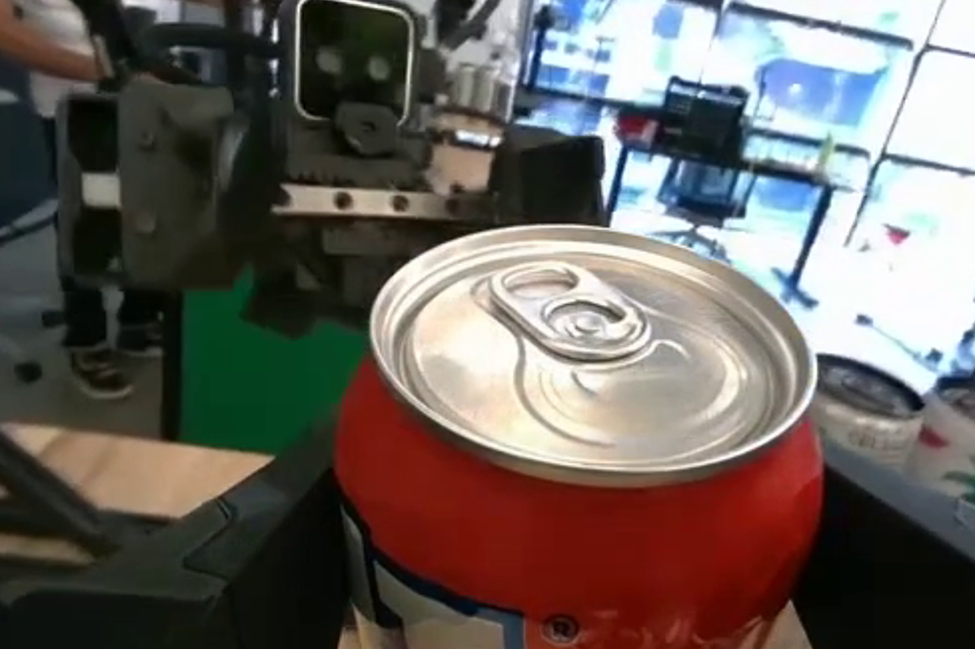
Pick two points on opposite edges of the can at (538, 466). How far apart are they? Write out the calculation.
Real size ≈ 5.9 cm
Endpoints: (336, 466), (820, 466)
Size in the image = 820 - 336 = 484 px
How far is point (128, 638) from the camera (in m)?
0.047
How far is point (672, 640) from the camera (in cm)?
7.0
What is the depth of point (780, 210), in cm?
389.7
